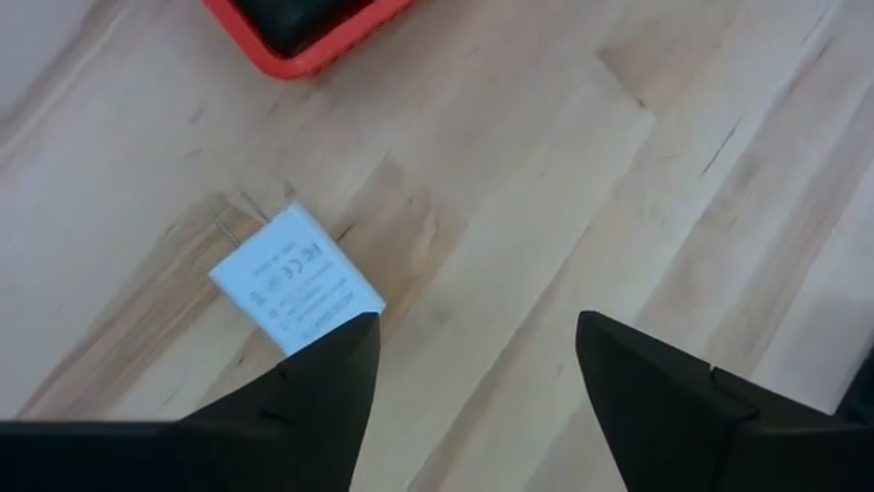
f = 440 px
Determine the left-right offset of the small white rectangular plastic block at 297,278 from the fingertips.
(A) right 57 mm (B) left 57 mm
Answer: B
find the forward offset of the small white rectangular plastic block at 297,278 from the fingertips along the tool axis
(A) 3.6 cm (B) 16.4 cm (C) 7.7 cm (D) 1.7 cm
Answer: A
